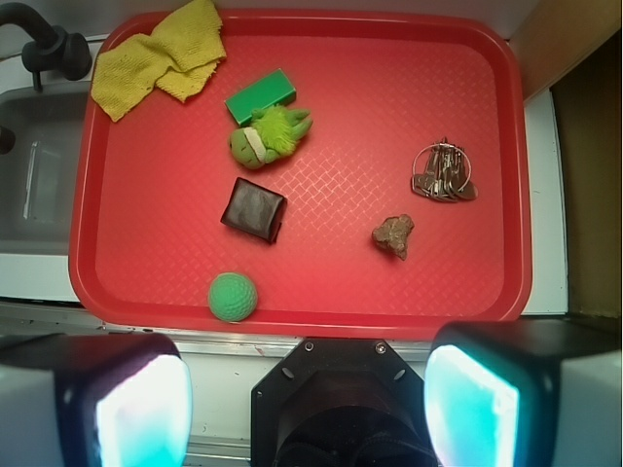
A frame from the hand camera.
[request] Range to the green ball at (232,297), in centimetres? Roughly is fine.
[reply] Approx. 24 centimetres.
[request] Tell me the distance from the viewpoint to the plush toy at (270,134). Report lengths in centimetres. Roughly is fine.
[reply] Approx. 27 centimetres.
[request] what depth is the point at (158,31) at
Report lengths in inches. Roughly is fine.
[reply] Approx. 11 inches.
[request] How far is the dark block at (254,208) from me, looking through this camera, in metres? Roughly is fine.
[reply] Approx. 0.26 metres.
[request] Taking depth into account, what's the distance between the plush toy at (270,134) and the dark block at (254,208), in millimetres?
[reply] Approx. 65 millimetres.
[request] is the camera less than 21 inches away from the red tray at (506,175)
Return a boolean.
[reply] True
